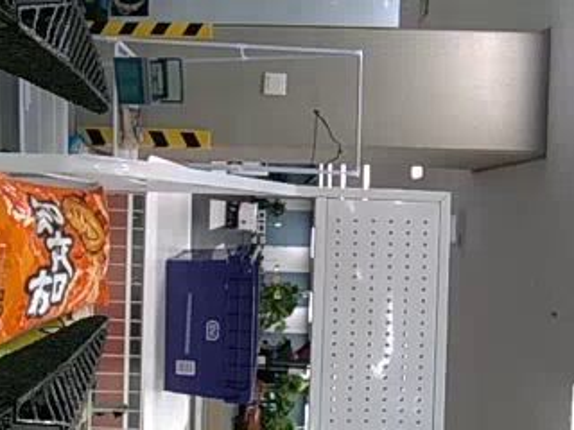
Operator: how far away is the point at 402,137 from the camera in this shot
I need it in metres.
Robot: approx. 2.196 m
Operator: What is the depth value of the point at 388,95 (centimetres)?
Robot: approx. 218.6 cm
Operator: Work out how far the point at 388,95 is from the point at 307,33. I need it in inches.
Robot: approx. 22.5 in
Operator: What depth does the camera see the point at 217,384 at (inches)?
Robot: approx. 54.5 in
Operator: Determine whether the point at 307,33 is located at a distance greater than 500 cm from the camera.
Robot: no
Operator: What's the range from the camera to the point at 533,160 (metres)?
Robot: approx. 2.307 m
